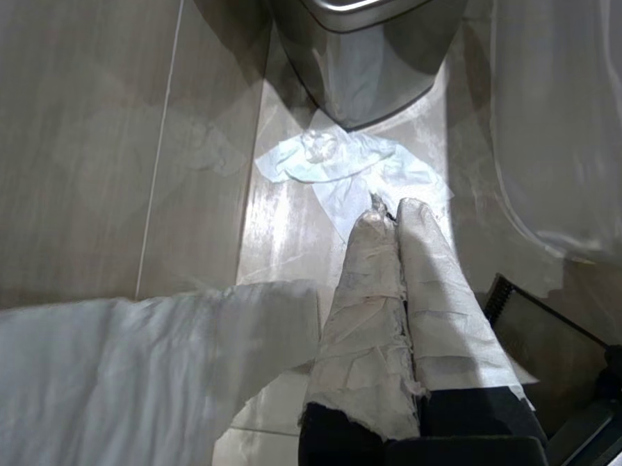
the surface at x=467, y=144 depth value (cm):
61.4
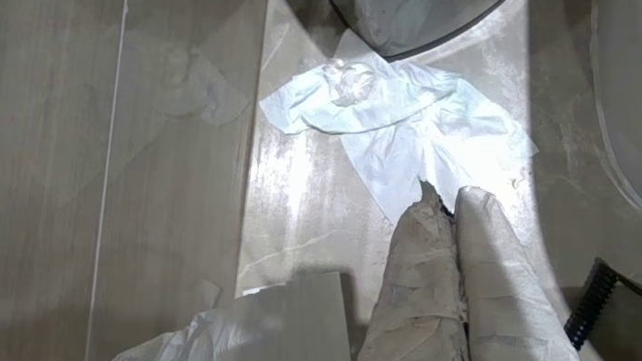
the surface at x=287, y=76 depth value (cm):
60.4
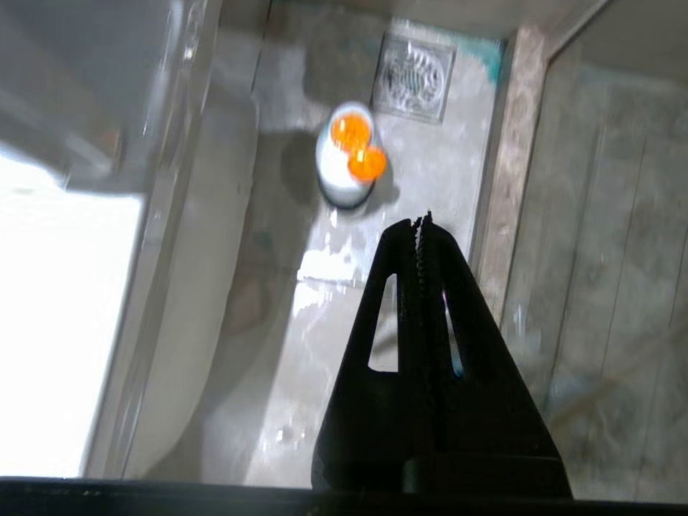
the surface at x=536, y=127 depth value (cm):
58.0
